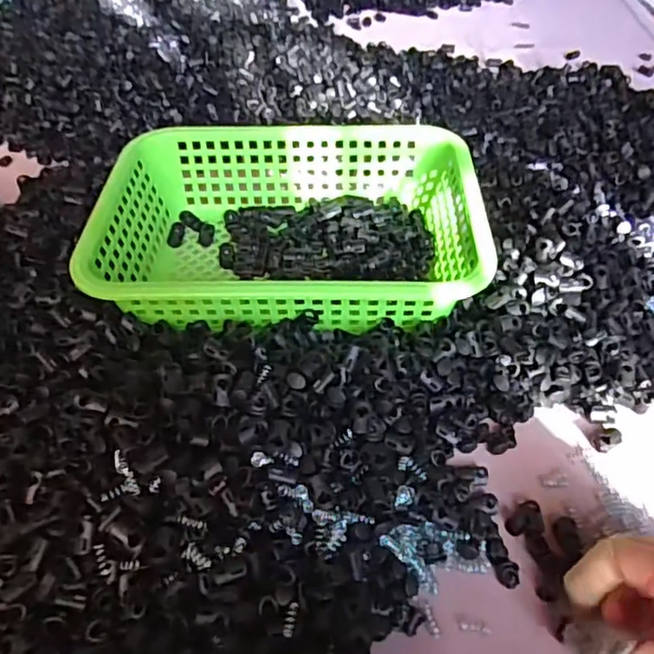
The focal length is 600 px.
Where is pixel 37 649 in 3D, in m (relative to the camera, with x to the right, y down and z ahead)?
(-0.144, 0.161, 0.299)

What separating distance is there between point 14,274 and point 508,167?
1.584ft

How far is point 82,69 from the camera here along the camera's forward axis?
698mm

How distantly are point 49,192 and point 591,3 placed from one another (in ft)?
3.415

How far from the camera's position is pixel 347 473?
35.9 cm

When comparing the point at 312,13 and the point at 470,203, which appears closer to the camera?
the point at 470,203

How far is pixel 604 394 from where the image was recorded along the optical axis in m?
0.429

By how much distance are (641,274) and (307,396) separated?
32.0 cm

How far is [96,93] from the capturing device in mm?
677

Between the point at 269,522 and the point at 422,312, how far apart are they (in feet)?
0.609

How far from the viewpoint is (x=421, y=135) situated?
0.540m

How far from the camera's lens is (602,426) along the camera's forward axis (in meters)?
0.424

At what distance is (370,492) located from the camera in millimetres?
355

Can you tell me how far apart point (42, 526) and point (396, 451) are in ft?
0.688

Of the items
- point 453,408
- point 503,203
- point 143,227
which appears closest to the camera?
point 453,408

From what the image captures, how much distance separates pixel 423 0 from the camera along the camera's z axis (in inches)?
41.55

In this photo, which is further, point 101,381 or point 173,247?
point 173,247

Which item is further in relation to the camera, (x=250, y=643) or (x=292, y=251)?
(x=292, y=251)

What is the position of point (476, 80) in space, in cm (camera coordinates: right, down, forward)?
(19.8, -32.7, 79.6)

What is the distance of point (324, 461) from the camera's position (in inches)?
14.03

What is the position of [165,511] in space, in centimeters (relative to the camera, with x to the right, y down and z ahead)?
(-9.1, 10.4, 34.0)

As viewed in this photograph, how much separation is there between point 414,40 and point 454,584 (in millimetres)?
842

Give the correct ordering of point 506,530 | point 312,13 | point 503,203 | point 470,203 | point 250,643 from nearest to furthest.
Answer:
1. point 250,643
2. point 506,530
3. point 470,203
4. point 503,203
5. point 312,13
